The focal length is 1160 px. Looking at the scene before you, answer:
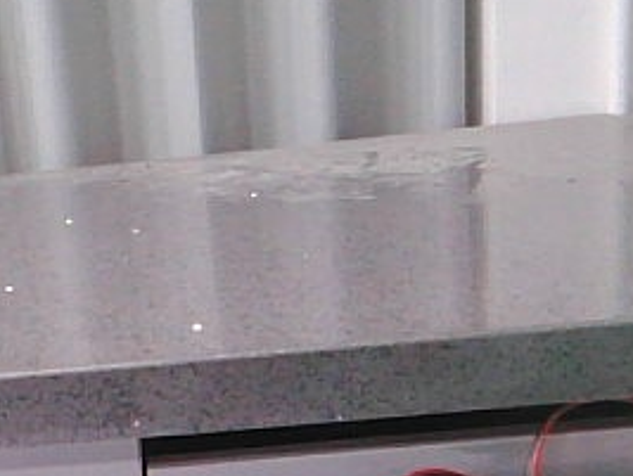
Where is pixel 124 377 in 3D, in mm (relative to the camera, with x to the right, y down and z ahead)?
(-91, 66, 547)

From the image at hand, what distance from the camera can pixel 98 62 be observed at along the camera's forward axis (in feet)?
3.353

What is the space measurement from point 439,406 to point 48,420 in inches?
7.42

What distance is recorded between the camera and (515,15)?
3.567 ft

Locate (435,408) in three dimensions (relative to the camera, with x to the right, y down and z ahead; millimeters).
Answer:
(57, 82, 572)

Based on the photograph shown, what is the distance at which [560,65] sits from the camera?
1.105 metres

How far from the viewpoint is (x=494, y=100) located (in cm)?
110.3

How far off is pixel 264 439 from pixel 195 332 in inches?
2.61

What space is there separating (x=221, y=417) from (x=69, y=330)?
101mm

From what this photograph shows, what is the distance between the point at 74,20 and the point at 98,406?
53.0 centimetres

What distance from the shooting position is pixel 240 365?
55.3cm

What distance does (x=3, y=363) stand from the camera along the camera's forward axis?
55.7 centimetres

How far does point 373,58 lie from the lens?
3.520 feet

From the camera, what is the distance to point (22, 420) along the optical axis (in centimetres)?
54.5

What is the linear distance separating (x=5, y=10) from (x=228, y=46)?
0.195 metres

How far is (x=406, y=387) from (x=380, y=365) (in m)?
0.017

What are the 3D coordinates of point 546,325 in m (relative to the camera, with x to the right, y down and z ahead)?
(0.107, 0.042, 0.574)

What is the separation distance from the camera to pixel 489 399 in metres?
0.574
